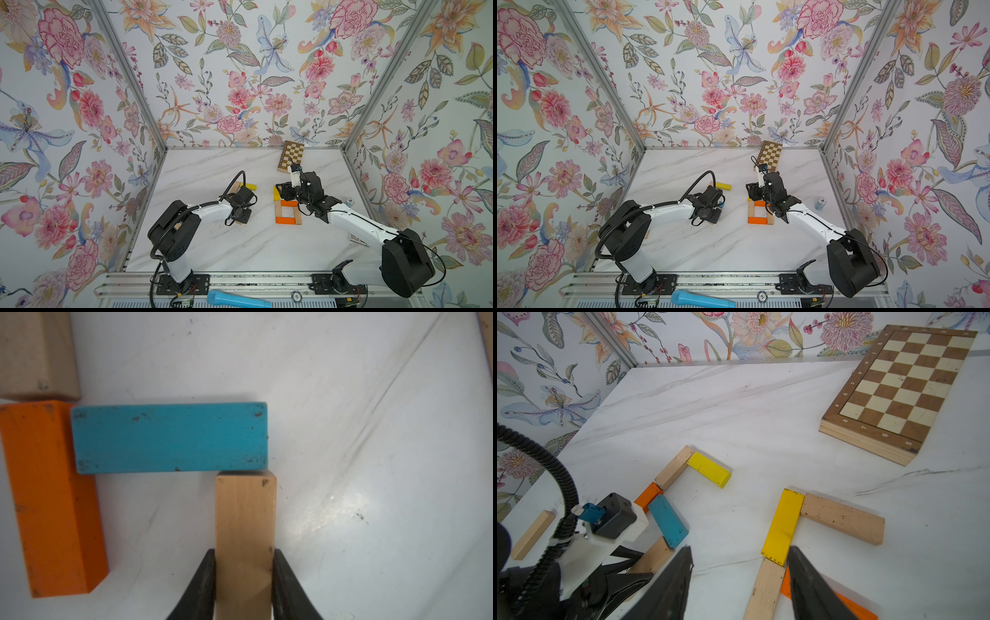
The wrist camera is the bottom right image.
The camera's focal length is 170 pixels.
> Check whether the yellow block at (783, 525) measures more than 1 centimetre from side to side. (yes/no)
yes
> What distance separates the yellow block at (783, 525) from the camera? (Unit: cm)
Around 23.0 centimetres.
